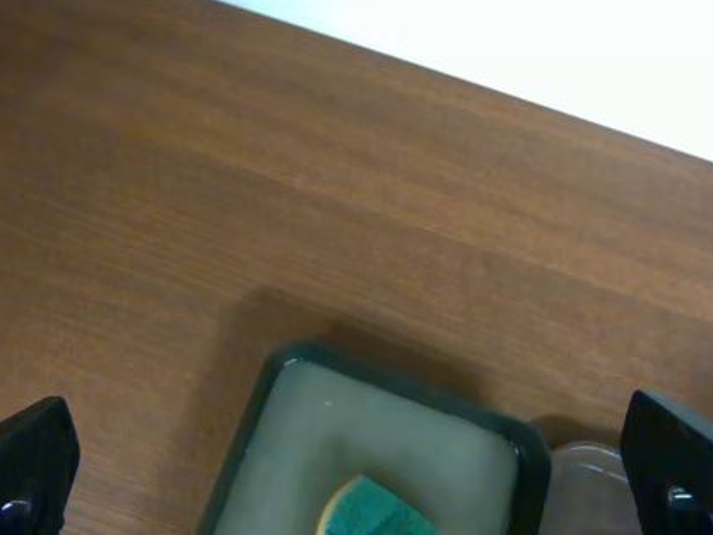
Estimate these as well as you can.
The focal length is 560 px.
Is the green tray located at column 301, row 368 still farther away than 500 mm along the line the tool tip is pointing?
No
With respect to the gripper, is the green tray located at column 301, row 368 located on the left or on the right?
Left
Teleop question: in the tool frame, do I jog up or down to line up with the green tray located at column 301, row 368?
Down
